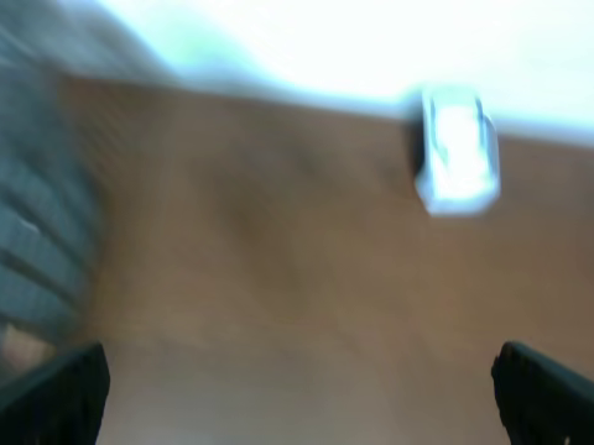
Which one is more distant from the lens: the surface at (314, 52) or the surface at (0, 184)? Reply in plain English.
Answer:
The more distant is the surface at (314, 52).
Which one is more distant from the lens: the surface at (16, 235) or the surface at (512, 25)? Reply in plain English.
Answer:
The more distant is the surface at (512, 25).
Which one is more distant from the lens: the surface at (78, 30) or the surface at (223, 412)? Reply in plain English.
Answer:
The more distant is the surface at (78, 30).
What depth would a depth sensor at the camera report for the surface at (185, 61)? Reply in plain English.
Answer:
545 mm, roughly.
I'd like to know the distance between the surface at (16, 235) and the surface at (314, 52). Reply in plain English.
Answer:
I'd say 414 mm.
